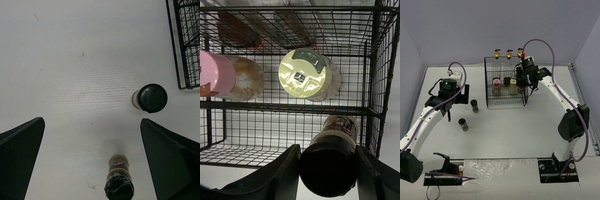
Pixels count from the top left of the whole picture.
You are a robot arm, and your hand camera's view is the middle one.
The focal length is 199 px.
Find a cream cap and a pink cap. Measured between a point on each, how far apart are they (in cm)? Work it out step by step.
Cream cap: pixel (303, 73), depth ≈ 18.7 cm
Pink cap: pixel (203, 73), depth ≈ 19.6 cm
Difference in the image plane ≈ 10.0 cm
Depth difference = 19.6 - 18.7 = 0.9 cm
Total distance = √(difference in the image plane² + depth difference²) = √(10.0² + 0.9²) = 10.0 cm
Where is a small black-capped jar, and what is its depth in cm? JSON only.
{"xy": [329, 163], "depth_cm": 13.1}
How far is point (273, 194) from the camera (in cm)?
7.6
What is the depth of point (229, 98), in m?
0.250
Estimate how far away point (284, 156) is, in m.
0.114
